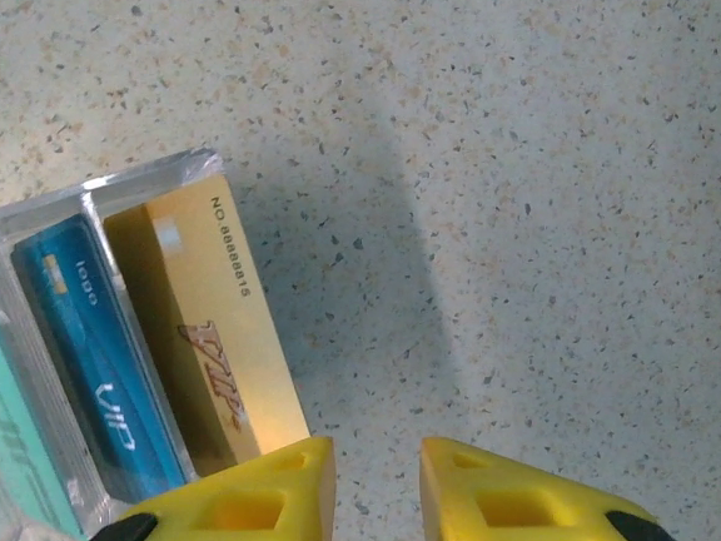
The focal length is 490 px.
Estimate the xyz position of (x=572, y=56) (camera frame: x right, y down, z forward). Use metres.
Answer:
(0.083, -0.084, 0.190)

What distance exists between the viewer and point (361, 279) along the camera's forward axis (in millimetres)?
188

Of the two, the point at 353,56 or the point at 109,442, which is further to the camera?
the point at 353,56

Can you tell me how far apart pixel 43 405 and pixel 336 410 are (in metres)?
0.099

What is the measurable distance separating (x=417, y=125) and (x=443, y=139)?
11 millimetres

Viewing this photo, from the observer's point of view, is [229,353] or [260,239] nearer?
[229,353]

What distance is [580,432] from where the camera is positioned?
209 millimetres

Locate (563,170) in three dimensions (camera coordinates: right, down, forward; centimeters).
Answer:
(8.2, -4.0, 19.5)

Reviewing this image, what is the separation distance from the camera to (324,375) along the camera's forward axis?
0.624ft

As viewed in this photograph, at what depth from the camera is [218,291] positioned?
0.125 m

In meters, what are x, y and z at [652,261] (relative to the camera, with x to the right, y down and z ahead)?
(0.125, -0.004, 0.205)

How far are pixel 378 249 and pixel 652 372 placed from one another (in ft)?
0.443

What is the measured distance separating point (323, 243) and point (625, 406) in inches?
5.92

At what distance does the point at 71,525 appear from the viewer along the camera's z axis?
0.457 ft

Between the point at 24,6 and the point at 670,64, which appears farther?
the point at 670,64

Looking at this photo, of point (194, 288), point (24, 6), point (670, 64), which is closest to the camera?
point (194, 288)

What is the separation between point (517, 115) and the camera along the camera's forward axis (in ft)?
0.622

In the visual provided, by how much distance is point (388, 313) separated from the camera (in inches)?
7.52

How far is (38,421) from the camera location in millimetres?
134

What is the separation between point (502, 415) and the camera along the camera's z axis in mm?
203

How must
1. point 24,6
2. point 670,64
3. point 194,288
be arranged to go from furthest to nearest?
1. point 670,64
2. point 24,6
3. point 194,288

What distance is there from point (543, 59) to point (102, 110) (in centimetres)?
16.3

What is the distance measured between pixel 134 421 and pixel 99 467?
1.30 inches
